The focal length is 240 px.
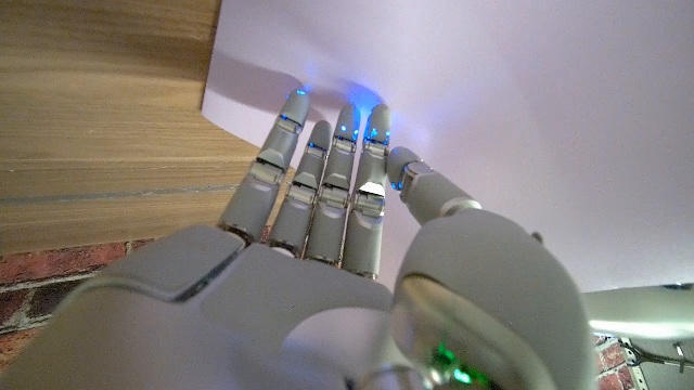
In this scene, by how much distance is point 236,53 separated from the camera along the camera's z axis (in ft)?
0.51

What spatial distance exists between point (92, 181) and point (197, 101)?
189mm

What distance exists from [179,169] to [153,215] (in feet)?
0.57

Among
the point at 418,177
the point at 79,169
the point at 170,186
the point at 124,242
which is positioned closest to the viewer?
the point at 418,177

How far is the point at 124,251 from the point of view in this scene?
0.49 meters

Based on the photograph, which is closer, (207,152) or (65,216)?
(207,152)

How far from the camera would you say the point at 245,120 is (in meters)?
0.21

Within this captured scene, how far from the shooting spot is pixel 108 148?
21.9 centimetres

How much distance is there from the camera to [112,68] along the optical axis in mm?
150

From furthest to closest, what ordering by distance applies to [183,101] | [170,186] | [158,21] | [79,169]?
[170,186], [79,169], [183,101], [158,21]

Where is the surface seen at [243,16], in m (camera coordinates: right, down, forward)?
(-0.061, -0.097, 0.135)

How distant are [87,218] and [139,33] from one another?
1.182 feet

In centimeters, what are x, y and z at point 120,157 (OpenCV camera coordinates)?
(-22.4, -4.1, 23.4)

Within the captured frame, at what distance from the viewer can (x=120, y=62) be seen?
14.7cm

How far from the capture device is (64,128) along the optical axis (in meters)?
0.19

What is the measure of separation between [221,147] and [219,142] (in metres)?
0.01

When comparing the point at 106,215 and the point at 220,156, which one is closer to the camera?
the point at 220,156

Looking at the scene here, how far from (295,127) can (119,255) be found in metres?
0.58

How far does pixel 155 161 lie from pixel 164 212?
17.4cm

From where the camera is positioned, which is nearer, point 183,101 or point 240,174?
point 183,101

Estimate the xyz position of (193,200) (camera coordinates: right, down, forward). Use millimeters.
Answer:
(-238, -4, 362)

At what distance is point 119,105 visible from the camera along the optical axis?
17.7cm

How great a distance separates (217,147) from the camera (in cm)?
24.8
